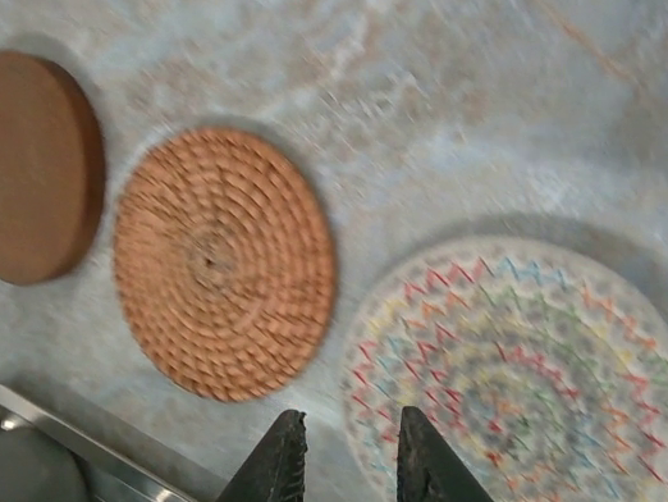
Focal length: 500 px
Input: Hooking the wicker coaster at (225, 263) and towing it leftward across the picture would take it which way, toward the centre or away from the centre?
Output: away from the centre
Input: If the wicker coaster at (225, 263) must leave the photo by the nearest side, which way does it travel, right or left?
Output: left
